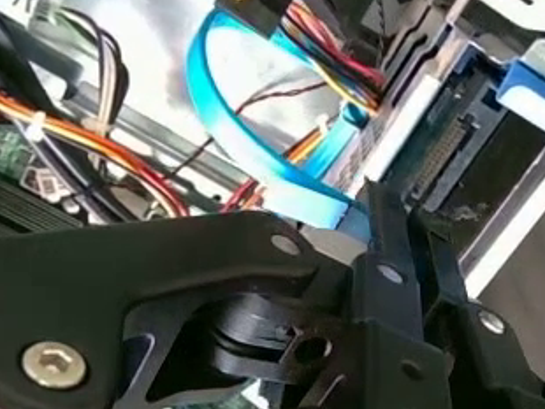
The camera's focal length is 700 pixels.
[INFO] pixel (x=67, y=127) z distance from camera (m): 0.232
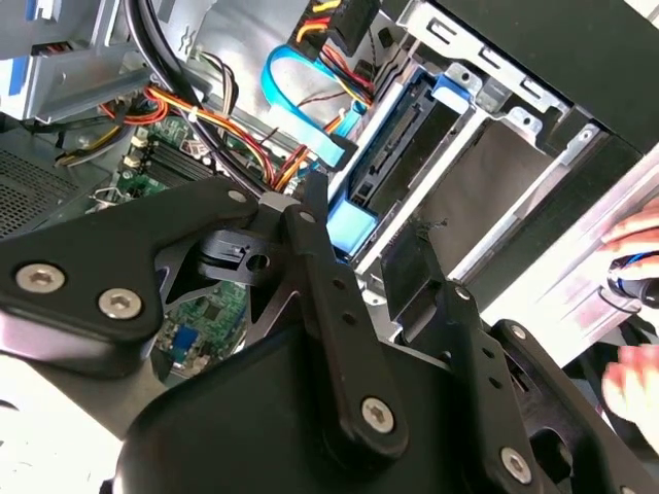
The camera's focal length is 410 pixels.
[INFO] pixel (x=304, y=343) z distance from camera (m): 0.079
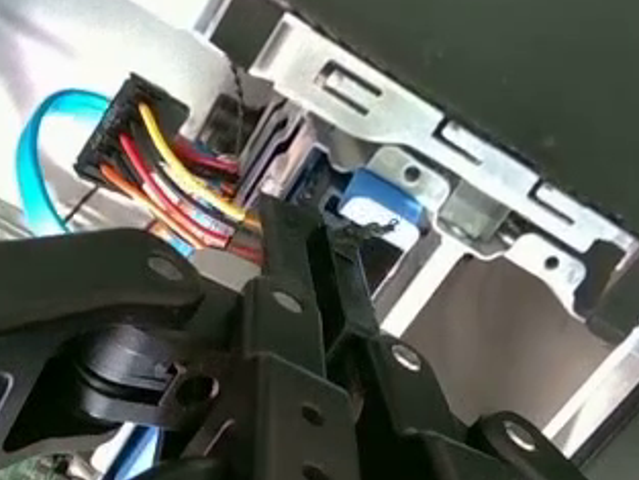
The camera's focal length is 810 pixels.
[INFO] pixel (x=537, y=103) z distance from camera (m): 0.148
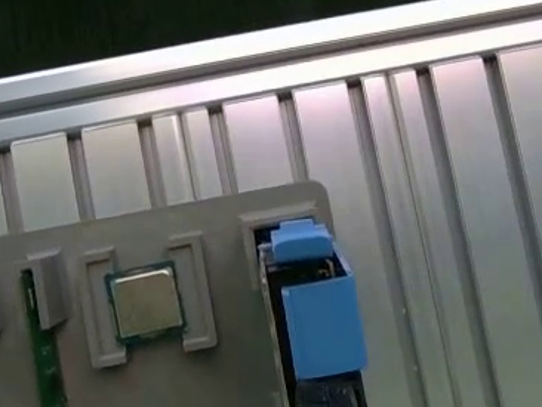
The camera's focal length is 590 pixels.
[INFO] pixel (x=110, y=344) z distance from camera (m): 0.307
